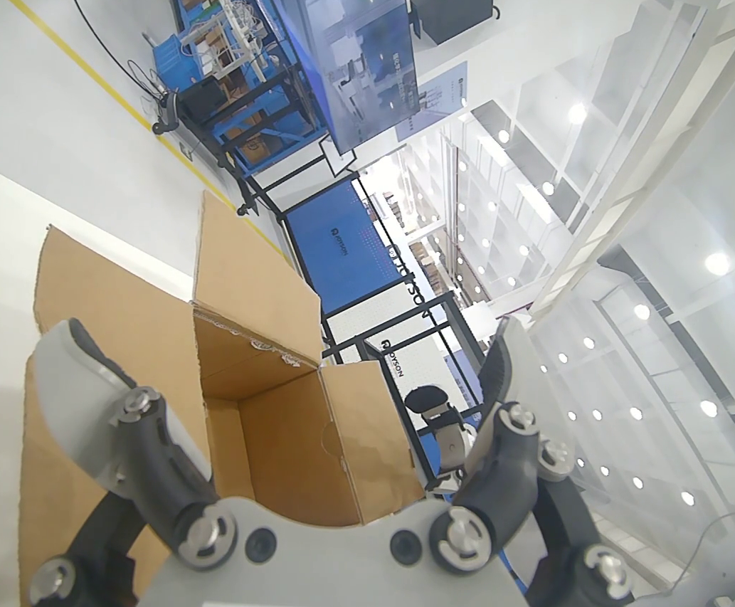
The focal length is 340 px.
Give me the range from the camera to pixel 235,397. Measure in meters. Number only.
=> 0.52
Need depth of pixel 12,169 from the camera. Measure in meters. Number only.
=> 0.96
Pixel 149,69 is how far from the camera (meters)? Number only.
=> 2.35
